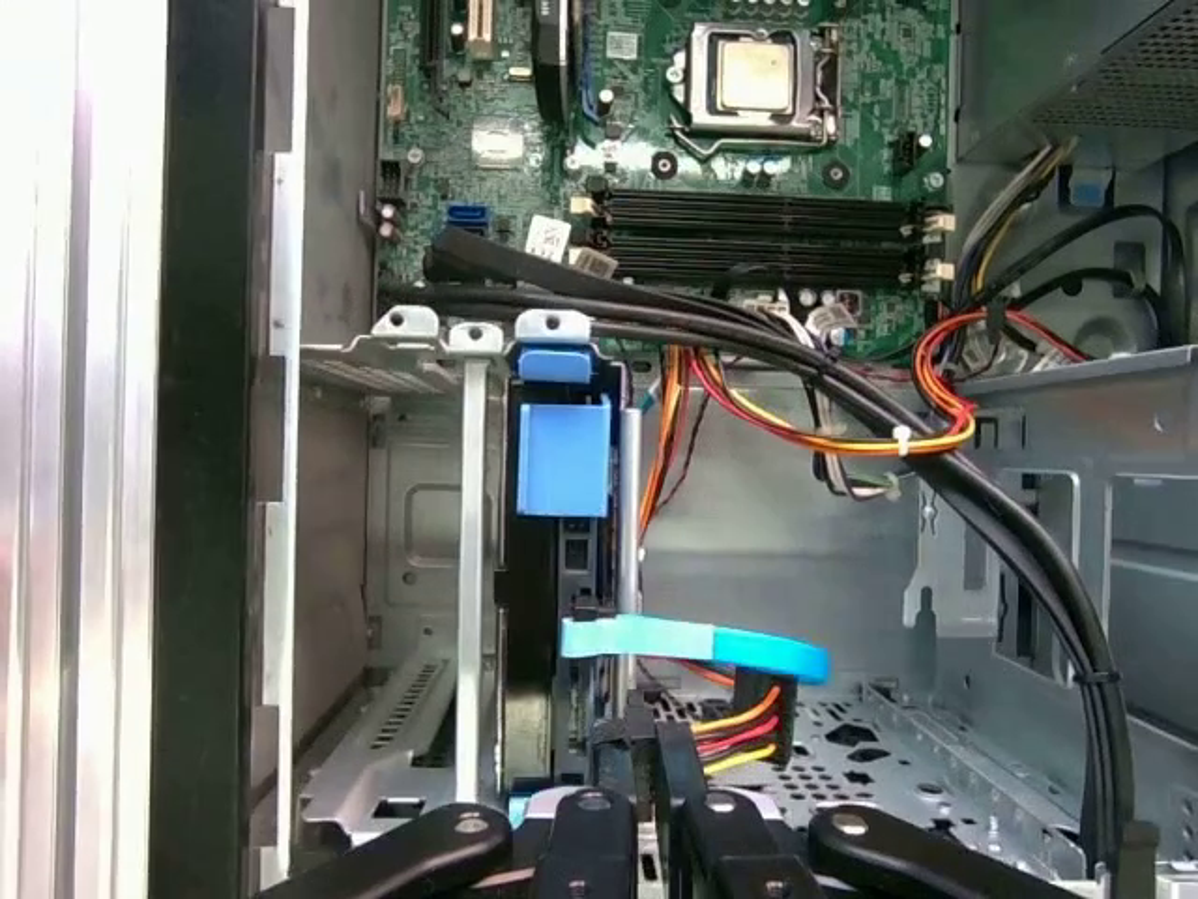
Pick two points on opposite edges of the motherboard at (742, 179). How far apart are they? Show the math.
Physical size ≈ 24.1 cm
Endpoints: (379, 179), (946, 179)
Apparent size = 946 - 379 = 567 px
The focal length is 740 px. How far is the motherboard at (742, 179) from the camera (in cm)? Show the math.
Distance = focal length * physical size / apparent size = 740 * 24.1 / 567 = 31.5 cm
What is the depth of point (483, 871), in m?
0.10
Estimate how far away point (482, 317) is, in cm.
25.2
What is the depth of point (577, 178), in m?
0.31
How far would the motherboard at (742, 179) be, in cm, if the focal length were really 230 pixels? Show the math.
Distance = focal length * physical size / apparent size = 230 * 24.1 / 567 = 9.8 cm
